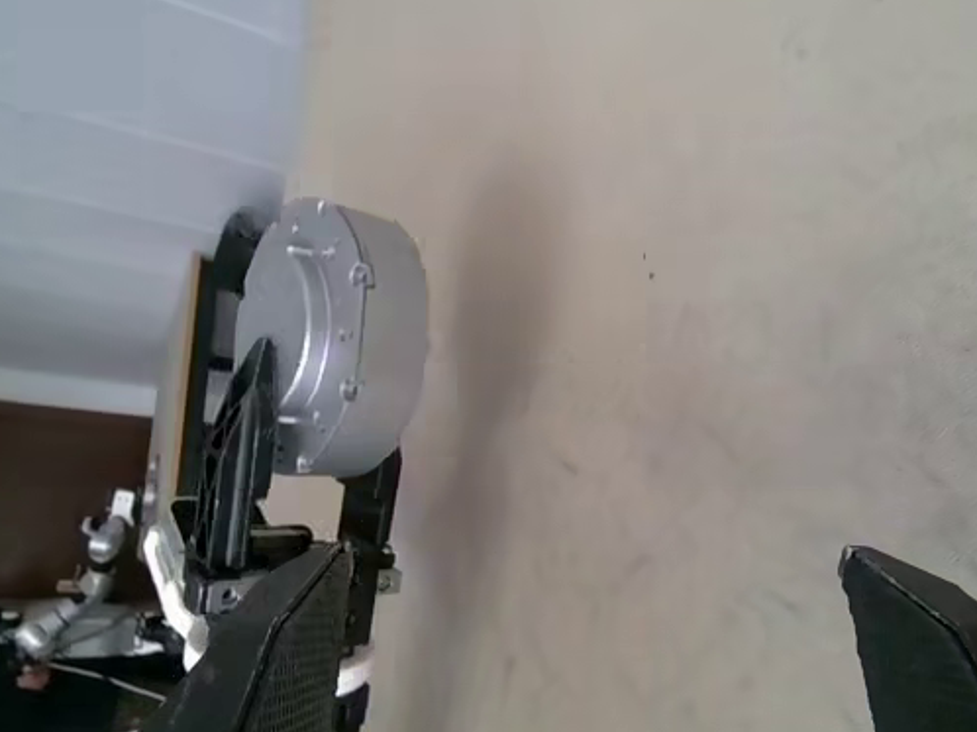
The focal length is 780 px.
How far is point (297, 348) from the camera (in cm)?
22.2
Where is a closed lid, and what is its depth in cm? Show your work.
Position in the image: (295, 330)
Endpoints: (309, 473), (352, 211)
Span in the image = √((352 - 309)² + (473 - 211)²) = 266 px
Physical span ≈ 7.9 cm
Distance = focal length · physical span / span in the image = 780 · 7.9 / 266 = 23.2 cm
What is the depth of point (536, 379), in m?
0.281
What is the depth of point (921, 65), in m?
0.153
